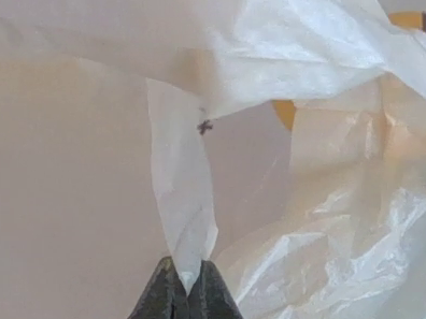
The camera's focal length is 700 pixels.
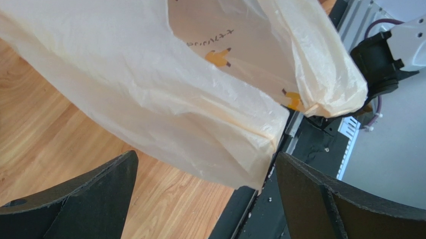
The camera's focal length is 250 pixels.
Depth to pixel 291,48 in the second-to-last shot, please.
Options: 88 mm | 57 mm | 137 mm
137 mm
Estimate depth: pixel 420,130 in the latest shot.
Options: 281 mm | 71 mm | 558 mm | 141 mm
558 mm
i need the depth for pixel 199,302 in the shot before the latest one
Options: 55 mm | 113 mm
113 mm
